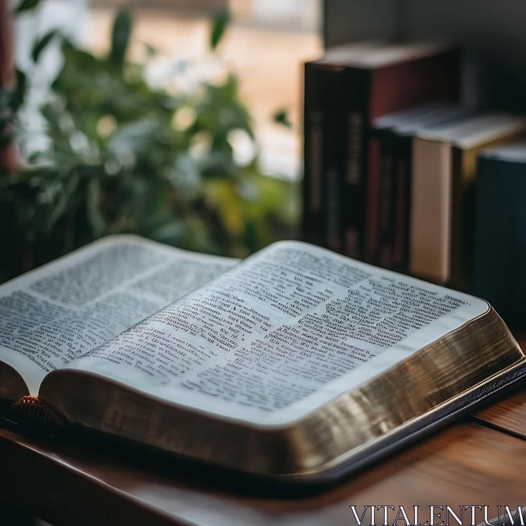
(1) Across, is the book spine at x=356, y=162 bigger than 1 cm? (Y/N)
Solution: Y
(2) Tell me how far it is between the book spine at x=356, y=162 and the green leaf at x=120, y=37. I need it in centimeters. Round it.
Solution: ~33 cm
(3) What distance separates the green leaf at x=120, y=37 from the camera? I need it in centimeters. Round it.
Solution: Estimated at 129 cm.
